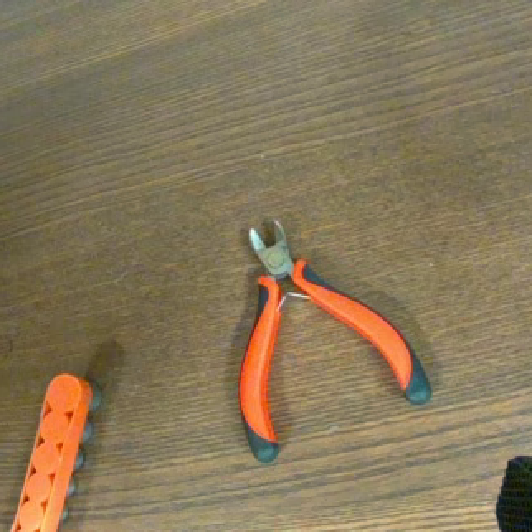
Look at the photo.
Operator: Are my finger tips less than 84 mm off from the orange perforated stick near (66,430)? Write 1 for yes and 0 for no.
Robot: 0
